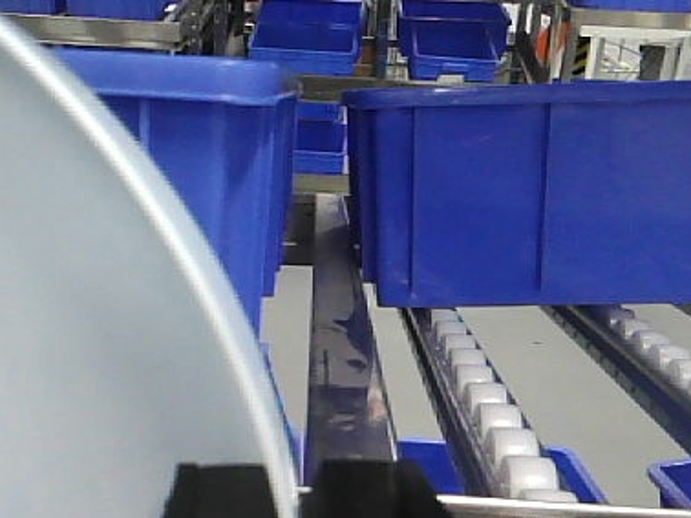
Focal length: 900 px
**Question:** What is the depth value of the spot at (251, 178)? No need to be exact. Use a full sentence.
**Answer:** Looking through the camera, the spot at (251, 178) is about 35 cm away.

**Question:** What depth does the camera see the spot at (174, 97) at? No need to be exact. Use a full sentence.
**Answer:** In this image, the depth of the spot at (174, 97) is roughly 30 cm.

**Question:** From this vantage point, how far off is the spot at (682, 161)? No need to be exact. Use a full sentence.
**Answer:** The spot at (682, 161) is at a depth of 70 cm.

